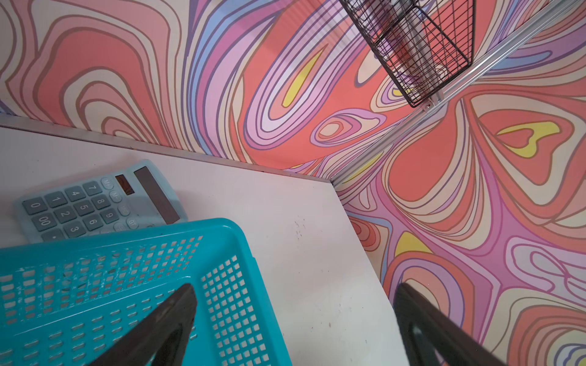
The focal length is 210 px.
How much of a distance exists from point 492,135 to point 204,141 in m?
0.78

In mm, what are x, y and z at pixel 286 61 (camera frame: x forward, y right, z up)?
(403, -16, 217)

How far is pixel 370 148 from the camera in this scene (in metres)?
0.80

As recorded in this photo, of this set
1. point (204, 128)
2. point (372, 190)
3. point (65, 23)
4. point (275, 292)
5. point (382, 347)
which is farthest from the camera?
point (372, 190)

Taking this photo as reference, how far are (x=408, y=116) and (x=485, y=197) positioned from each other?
32.3 centimetres

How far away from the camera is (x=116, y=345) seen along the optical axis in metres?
0.06

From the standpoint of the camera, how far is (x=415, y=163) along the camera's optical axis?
2.318ft

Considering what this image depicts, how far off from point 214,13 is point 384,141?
2.184 ft

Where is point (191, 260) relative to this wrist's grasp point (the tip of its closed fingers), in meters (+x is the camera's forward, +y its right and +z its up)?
(0.200, -0.147, -0.058)

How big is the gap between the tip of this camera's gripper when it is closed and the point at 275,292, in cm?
34.8

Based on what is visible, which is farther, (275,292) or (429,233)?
(429,233)

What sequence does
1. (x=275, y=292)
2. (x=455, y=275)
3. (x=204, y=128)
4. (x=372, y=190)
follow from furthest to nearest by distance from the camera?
(x=372, y=190) → (x=455, y=275) → (x=204, y=128) → (x=275, y=292)

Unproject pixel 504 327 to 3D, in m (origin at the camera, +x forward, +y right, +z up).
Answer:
(0.524, 0.538, -0.354)

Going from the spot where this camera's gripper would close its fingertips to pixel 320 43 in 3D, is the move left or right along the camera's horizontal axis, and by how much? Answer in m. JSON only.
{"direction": "right", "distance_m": 0.052}

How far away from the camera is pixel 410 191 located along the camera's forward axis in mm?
708

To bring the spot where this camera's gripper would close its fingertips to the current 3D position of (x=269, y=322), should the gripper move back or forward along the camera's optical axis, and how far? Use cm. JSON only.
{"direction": "forward", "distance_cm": 16.0}

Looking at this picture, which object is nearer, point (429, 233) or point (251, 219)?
point (251, 219)

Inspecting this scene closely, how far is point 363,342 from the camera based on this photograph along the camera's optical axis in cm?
48.8

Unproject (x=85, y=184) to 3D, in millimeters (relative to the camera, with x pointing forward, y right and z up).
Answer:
(275, -282, -6)

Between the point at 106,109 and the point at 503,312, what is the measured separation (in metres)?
0.97

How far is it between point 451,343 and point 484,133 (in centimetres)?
75.1

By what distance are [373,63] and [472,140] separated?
0.39 metres

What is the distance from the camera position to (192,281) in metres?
0.31

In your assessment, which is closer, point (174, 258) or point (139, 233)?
point (139, 233)

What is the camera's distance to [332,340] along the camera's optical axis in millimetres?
433

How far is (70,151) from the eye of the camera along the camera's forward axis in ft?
0.99

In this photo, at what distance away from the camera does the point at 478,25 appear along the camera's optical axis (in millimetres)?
508
